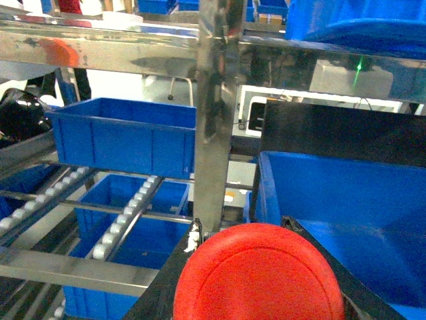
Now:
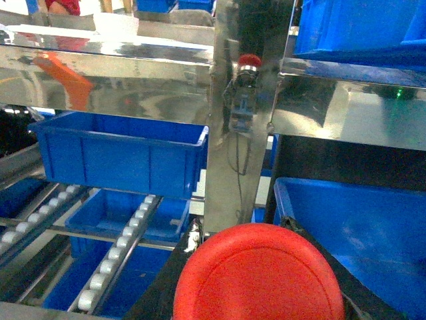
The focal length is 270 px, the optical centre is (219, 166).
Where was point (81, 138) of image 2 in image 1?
[91, 123]
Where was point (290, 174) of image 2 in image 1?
[272, 148]
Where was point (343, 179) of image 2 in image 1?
[319, 152]
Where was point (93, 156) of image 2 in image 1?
[101, 139]
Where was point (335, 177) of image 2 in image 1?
[312, 150]
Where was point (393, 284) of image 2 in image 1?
[363, 244]
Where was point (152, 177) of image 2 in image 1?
[153, 158]
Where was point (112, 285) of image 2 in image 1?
[119, 243]
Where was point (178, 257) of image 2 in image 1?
on the gripper
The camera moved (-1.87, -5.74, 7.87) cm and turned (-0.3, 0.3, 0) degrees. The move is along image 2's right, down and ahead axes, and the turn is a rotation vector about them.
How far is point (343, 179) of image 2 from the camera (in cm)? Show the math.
In image 1: (319, 152)
Lens distortion: small
Corrected for the turn = (319, 152) rotated by (0.3, -0.3, 0) degrees = (317, 151)
Shift in y = 151 - 179 = -28 px
Pixels from centre = 151 - 166 = -15 px
Depth = (focal length * move down - pixels from centre * move ahead) / shift = (270 * (-5.74) - (-15) * 7.87) / (-28) = (-1549.8 - (-118.05)) / (-28) = -1431.75 / (-28) = 51.1 cm
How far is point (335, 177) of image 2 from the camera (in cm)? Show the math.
In image 1: (312, 150)
Lens distortion: small
Corrected for the turn = (312, 150) rotated by (0.3, -0.3, 0) degrees = (310, 149)
Shift in y = 149 - 177 = -28 px
Pixels from centre = 149 - 166 = -17 px
Depth = (focal length * move down - pixels from centre * move ahead) / shift = (270 * (-5.74) - (-17) * 7.87) / (-28) = (-1549.8 - (-133.79)) / (-28) = -1416.01 / (-28) = 50.6 cm
